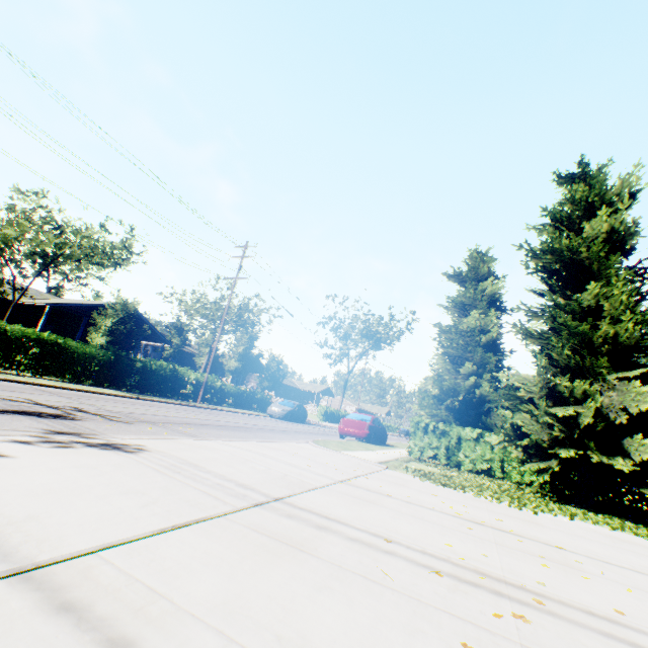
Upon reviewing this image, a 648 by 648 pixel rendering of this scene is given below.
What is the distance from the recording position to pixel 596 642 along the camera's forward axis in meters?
2.30

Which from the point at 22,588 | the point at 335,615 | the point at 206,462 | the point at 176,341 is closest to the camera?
the point at 22,588

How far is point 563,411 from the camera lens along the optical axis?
30.0 ft

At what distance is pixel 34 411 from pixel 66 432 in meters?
2.14

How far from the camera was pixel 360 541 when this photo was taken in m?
3.28

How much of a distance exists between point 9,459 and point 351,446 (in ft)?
38.5

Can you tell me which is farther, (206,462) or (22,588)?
(206,462)

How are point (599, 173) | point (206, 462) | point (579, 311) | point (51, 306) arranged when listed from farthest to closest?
point (51, 306), point (599, 173), point (579, 311), point (206, 462)

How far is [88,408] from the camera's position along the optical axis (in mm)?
8625

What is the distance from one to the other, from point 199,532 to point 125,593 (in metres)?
0.98

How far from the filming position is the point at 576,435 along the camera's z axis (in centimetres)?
921

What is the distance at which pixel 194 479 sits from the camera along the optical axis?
405cm

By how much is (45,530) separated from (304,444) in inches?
359

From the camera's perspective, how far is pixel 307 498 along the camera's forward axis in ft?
14.5

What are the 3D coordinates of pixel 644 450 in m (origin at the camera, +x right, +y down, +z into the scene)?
(7.96, 3.13, 8.05)

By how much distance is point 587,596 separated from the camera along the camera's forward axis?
10.1 ft

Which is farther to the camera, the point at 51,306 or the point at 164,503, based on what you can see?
the point at 51,306

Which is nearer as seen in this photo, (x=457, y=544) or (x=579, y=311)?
(x=457, y=544)

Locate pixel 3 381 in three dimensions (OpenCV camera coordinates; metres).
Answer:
(-10.96, 1.96, 11.09)

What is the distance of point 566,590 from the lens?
313cm

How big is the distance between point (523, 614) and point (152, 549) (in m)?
2.82

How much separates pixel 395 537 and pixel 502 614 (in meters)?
1.34

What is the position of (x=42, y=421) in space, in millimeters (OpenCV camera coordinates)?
(-4896, 1696, 5625)
